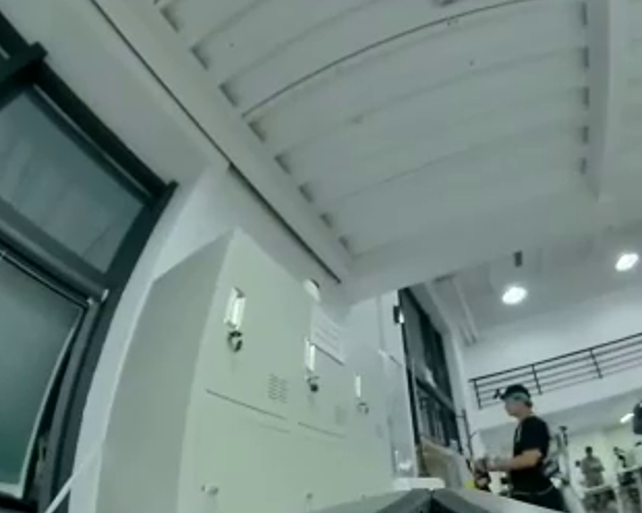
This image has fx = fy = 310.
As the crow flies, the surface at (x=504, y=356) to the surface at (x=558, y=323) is 1.41 m.
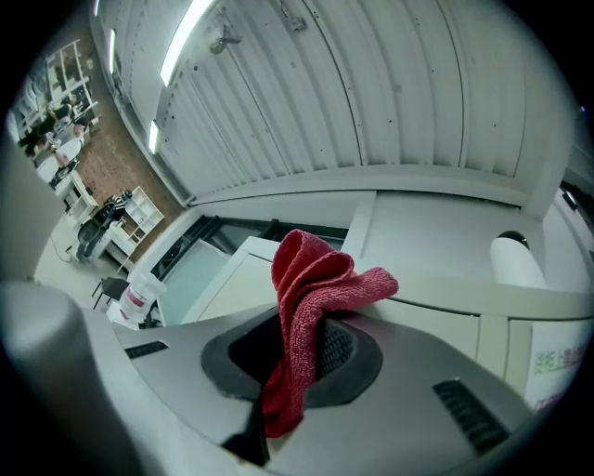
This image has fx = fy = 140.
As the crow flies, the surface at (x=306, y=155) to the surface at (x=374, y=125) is 0.61 m.
